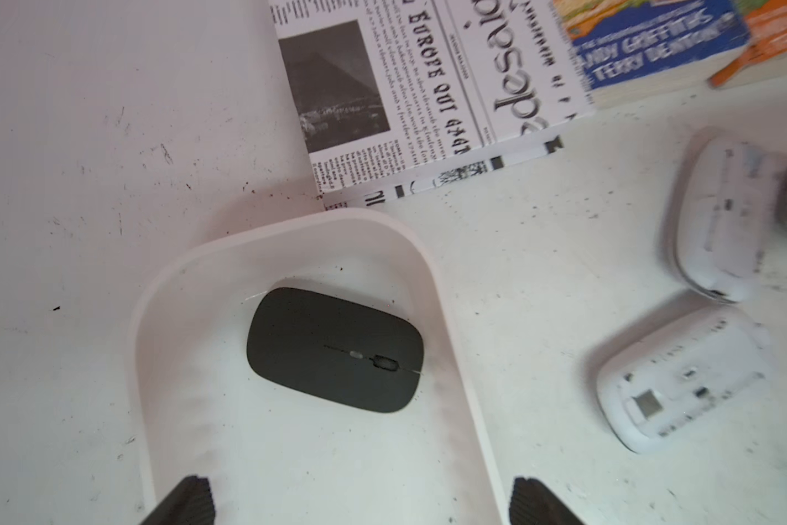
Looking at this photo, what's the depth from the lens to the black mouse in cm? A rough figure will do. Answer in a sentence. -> The camera sees the black mouse at a depth of 23 centimeters.
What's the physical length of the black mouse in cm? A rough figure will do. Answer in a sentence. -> The physical length of the black mouse comes to roughly 11 centimeters.
